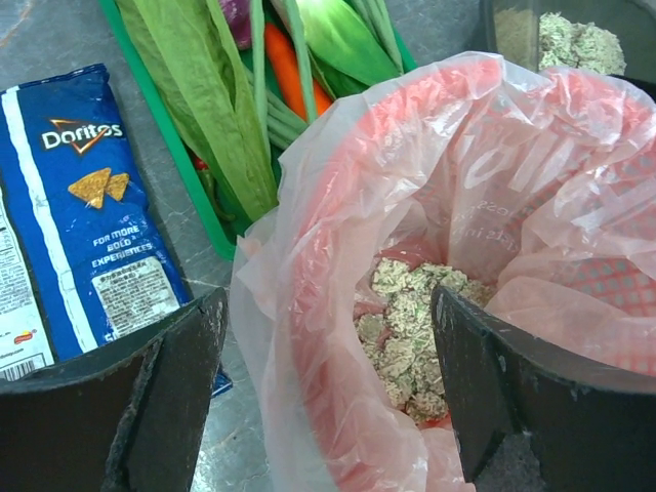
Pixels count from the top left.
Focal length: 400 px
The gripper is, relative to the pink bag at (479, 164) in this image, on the left.
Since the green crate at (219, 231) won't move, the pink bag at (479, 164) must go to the left in the image to meet it.
